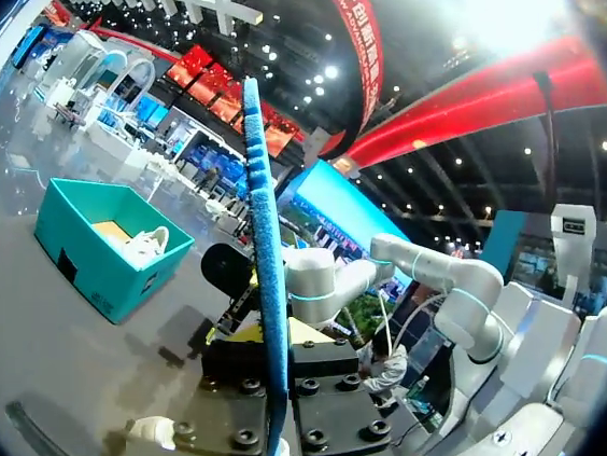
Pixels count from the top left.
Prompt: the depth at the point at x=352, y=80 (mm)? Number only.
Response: 4323

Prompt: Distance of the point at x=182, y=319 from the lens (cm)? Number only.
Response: 47.6

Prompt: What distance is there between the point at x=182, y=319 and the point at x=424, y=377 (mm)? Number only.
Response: 1289

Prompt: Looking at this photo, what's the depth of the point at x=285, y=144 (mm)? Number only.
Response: 7174

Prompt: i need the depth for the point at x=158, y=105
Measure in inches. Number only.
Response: 204.7

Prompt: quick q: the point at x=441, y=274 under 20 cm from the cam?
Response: No.

